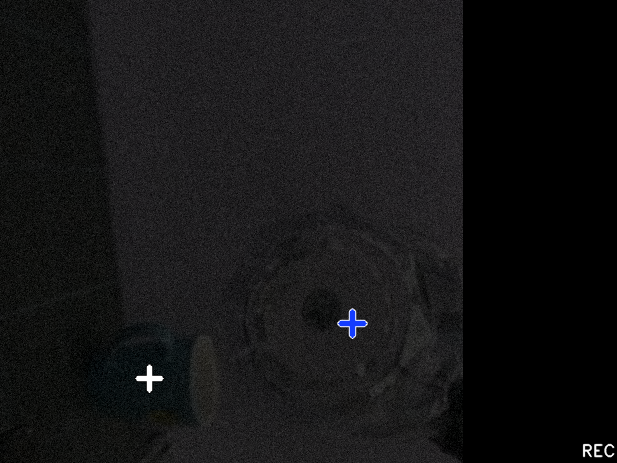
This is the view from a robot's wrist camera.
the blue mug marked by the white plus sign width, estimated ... 12.2 cm
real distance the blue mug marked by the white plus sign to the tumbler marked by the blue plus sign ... 46.2 cm
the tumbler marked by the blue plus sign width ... 8.3 cm
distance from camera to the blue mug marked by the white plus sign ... 66.5 cm
